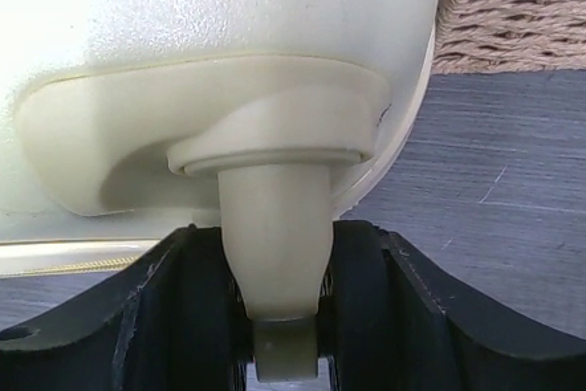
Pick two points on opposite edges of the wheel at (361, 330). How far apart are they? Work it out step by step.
Actual span ≈ 1.3 cm
Opposite edges: (333, 331), (394, 329)
Span in the image = √((394 − 333)² + (331 − 329)²) = 61 px
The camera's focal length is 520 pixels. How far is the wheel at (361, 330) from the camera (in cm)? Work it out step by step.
Depth = focal length × actual span ÷ span in the image = 520 × 1.3 ÷ 61 = 11.1 cm
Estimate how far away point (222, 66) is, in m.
0.110
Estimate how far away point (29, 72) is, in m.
0.113
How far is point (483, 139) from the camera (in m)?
0.302
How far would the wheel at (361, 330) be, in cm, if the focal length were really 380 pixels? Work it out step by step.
Depth = focal length × actual span ÷ span in the image = 380 × 1.3 ÷ 61 = 8.1 cm
